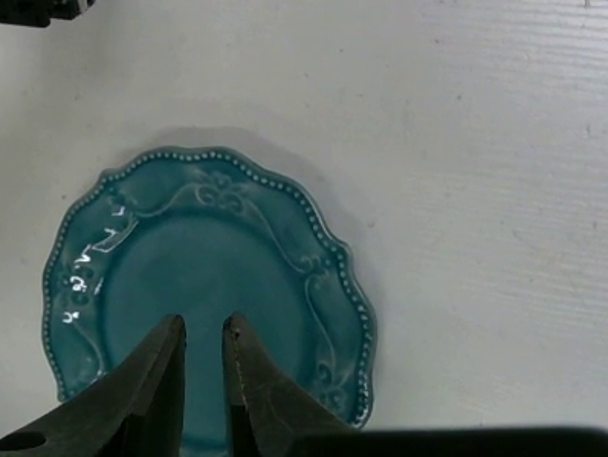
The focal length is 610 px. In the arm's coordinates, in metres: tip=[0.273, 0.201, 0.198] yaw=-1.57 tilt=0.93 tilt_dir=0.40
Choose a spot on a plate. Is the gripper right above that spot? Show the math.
Plate: at (196, 234)
Going straight down, the gripper lands at: (372, 271)
Error right in the picture ≈ -0.095 m
Error up in the picture ≈ 0.018 m
Picture right, in the arm's axes = (cos(yaw), sin(yaw)) = (cos(-1.57), sin(-1.57)) = (0.001, -1.000)
Picture up, in the arm's axes = (-sin(yaw), cos(yaw)) = (1.000, 0.001)
Move = error right × picture right + error up × picture up = -0.095 × (0.001, -1.000) + 0.018 × (1.000, 0.001) = (0.018, 0.095) m
Goal = tip + move = (0.273, 0.201) + (0.018, 0.095) = (0.291, 0.296) m
Distance to move = √(0.018² + 0.095²) = 0.097 m
Lined up (within 0.02 m)? 0.097 ≥ 0.02, so no
